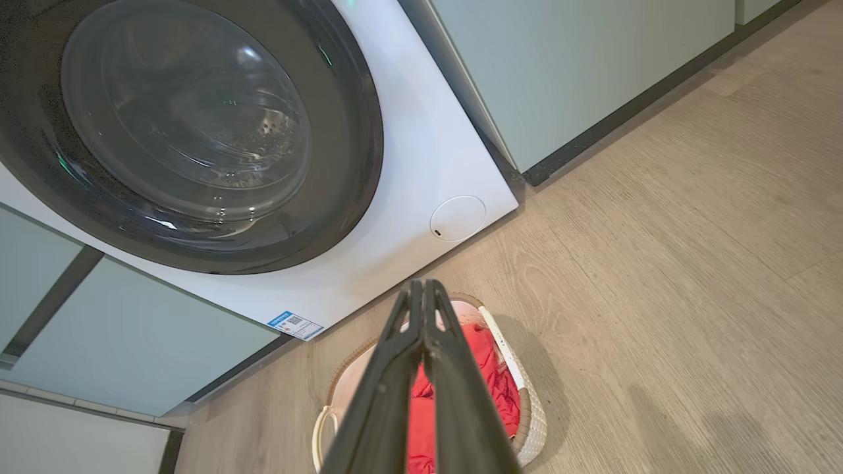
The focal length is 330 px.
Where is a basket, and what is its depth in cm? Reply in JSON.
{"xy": [472, 313], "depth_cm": 46.5}
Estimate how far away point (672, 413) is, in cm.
36.7
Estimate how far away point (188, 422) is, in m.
0.998
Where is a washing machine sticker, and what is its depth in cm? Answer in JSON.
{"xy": [288, 323], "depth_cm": 74.7}
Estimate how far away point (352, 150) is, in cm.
46.5
